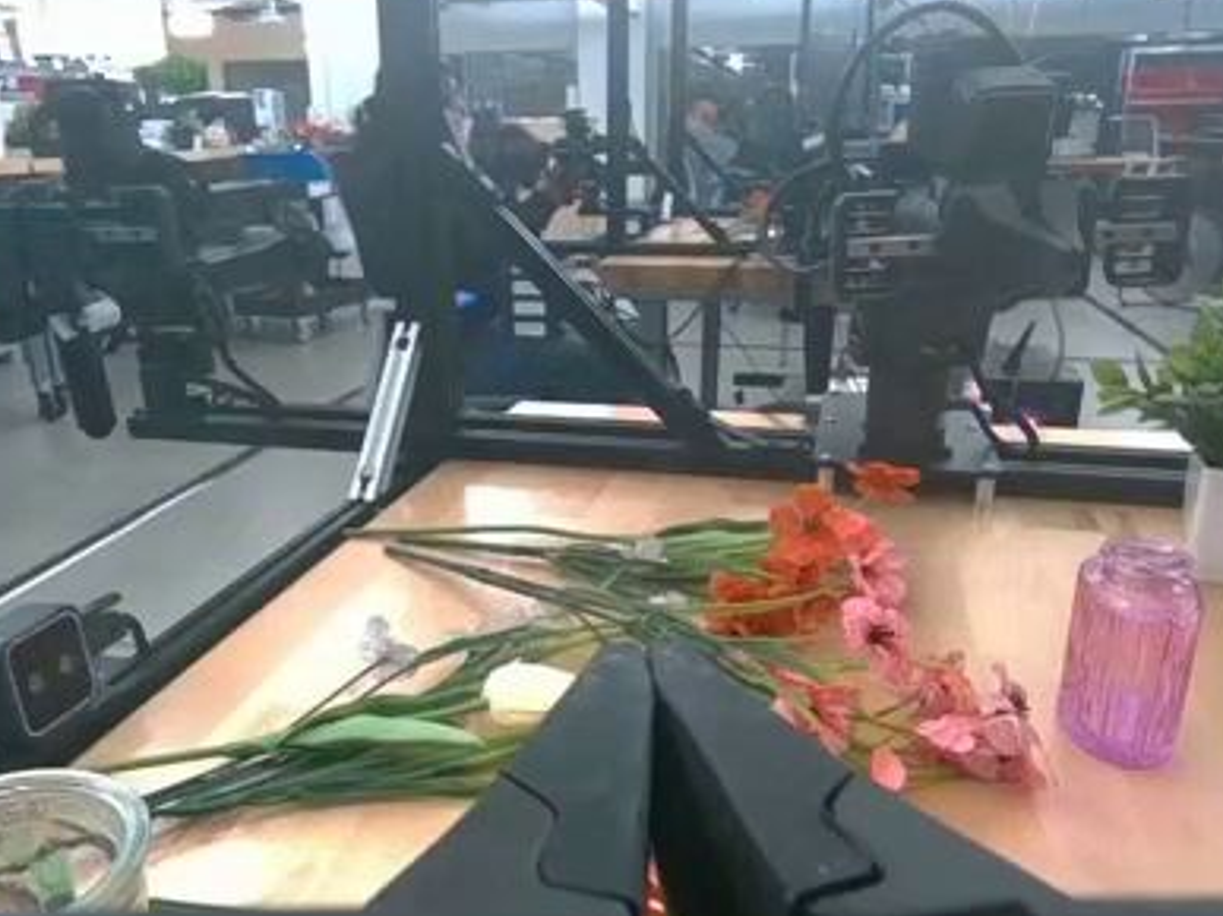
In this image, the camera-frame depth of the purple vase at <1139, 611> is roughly 15.7 inches.
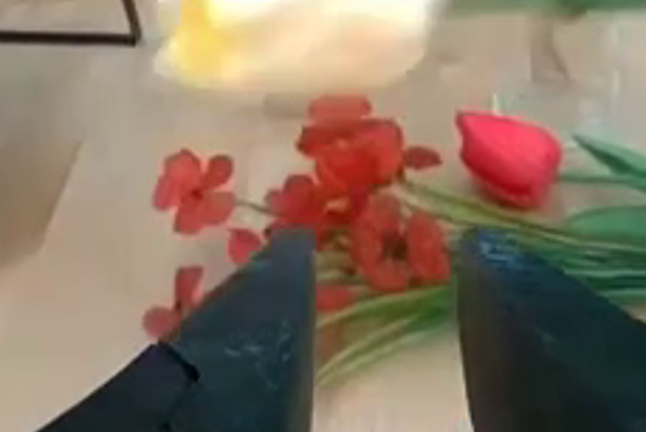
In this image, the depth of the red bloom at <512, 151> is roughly 15.3 inches.
